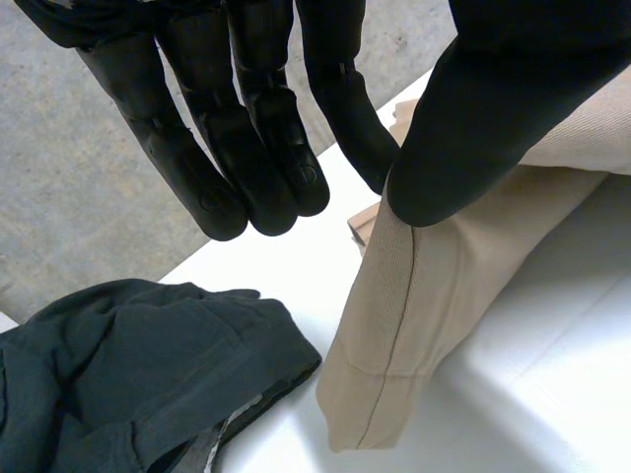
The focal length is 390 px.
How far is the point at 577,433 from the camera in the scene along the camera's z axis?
0.143 metres

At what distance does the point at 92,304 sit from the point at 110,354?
89 millimetres

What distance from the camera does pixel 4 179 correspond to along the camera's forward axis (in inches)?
21.19

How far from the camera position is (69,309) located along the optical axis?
1.217 feet

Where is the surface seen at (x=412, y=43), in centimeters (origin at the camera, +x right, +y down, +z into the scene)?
(17.4, -35.6, 69.7)

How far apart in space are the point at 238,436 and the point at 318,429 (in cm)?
6.4

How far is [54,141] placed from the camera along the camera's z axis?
0.547 m

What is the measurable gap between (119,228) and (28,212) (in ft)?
0.401

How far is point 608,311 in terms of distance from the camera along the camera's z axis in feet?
0.555

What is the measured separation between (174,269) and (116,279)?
0.294ft

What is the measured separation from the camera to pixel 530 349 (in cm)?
17.6

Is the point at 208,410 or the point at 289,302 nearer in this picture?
the point at 208,410

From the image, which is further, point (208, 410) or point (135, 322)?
point (135, 322)

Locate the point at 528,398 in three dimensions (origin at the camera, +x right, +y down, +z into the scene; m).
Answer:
(0.090, 0.067, 0.163)

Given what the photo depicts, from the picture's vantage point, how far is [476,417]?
172mm

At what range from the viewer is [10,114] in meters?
0.522

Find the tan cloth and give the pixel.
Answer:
(434, 286)
